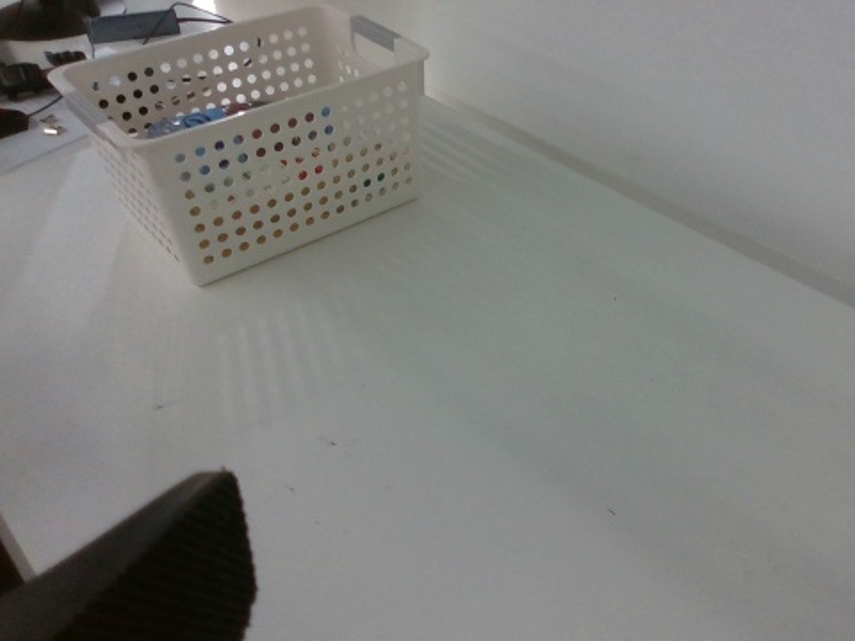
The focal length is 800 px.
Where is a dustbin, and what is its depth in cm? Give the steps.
Position in the image: (269, 170)
Endpoints: (115, 183), (426, 54)
Span in the image = √((426 − 115)² + (183 − 54)²) = 337 px
Real span ≈ 28.1 cm
Distance from the camera = focal length × real span ÷ span in the image = 800 × 28.1 ÷ 337 = 66.7 cm
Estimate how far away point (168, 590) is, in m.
0.097
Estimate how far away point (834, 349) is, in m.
0.651
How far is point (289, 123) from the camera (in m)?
0.643
